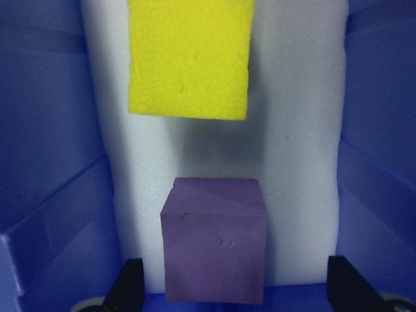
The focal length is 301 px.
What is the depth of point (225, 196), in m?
0.194
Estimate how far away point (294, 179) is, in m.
0.226
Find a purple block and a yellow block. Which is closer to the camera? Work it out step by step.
Purple block: pixel (215, 240), depth ≈ 17.1 cm
Yellow block: pixel (190, 58), depth ≈ 14.5 cm
Depths: 14.5 < 17.1
Closer to the camera: yellow block
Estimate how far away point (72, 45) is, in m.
0.190
